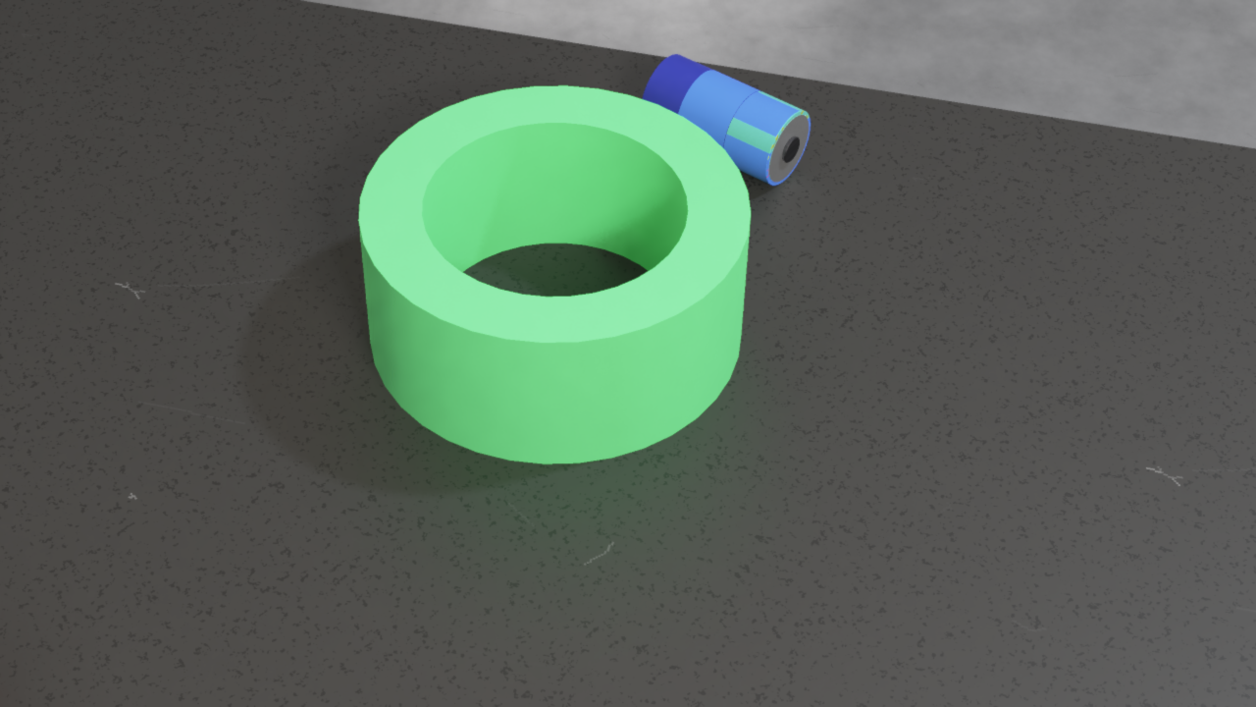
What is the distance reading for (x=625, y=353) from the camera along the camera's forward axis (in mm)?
566

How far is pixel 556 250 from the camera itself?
0.66 metres

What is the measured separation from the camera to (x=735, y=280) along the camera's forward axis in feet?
1.93

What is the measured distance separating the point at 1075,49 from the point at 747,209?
1.34m

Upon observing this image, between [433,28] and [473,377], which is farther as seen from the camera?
[433,28]

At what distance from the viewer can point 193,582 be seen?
55.9 cm

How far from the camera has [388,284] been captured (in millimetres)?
574

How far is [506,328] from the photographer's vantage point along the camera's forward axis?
0.56 meters

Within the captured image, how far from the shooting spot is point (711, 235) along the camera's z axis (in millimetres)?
590

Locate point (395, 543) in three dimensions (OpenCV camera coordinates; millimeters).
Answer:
(-63, 52, 570)

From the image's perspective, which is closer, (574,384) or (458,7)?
(574,384)

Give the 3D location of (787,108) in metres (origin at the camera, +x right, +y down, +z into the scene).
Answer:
(0.051, -0.078, 0.667)

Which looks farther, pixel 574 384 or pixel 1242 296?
pixel 1242 296

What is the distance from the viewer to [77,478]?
23.01 inches

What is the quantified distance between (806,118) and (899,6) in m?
1.27

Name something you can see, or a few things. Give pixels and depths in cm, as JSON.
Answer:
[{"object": "battery", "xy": [733, 117], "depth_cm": 66.8}]

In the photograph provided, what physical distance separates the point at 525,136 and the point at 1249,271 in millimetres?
230

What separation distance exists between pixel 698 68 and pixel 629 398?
0.487ft
